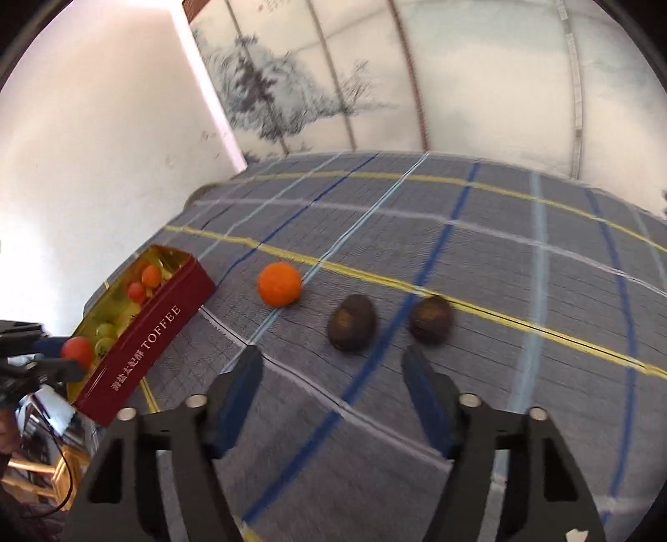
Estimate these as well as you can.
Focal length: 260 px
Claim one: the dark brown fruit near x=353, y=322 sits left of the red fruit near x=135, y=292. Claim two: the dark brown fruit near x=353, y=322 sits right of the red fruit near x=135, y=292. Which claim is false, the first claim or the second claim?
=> the first claim
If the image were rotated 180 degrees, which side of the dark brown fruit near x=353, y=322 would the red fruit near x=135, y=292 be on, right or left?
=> right
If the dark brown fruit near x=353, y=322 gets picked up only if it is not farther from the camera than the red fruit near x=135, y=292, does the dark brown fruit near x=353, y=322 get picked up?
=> yes
